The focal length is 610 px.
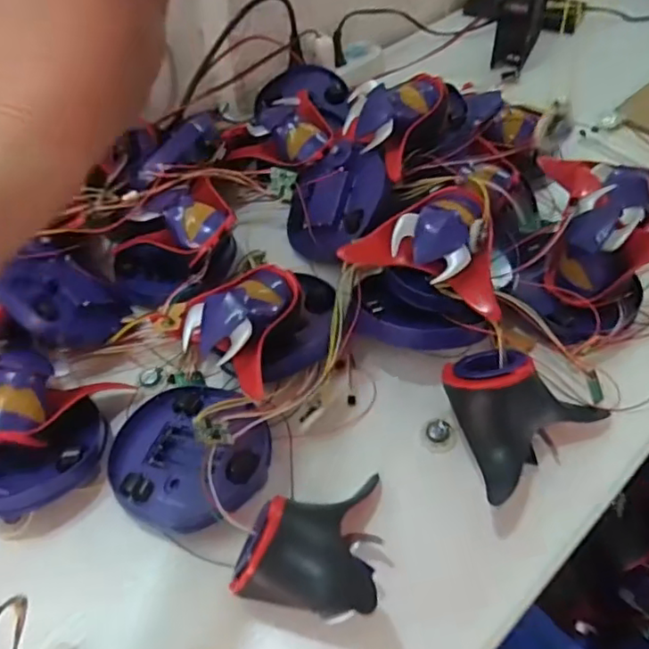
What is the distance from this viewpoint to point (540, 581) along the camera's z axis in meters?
0.38

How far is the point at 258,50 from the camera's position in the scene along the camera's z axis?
0.69 m

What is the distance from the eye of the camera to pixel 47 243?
50.8 cm

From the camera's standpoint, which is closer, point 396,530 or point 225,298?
point 396,530

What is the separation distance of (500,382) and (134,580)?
0.27m

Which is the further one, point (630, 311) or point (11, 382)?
point (630, 311)

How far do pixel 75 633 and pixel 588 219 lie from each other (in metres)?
0.46

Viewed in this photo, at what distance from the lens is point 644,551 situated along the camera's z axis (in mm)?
670

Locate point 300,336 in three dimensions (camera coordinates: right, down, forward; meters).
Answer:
(-0.019, 0.010, 0.496)

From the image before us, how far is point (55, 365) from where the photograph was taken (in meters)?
0.45

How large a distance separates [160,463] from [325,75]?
471 mm

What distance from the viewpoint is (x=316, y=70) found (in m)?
0.69

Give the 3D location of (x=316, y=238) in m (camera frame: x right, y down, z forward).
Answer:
(-0.008, -0.077, 0.547)

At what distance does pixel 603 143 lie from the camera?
659 millimetres

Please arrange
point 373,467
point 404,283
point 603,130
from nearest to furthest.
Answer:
1. point 373,467
2. point 404,283
3. point 603,130

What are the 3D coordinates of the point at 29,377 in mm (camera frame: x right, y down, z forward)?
(-205, 37, 426)

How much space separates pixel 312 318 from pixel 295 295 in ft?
0.12

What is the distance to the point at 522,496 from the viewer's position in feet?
1.37

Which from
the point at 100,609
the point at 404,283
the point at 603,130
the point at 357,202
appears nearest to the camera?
the point at 100,609

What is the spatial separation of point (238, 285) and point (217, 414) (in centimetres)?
10.5

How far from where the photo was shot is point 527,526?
405mm

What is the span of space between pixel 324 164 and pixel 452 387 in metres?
0.26
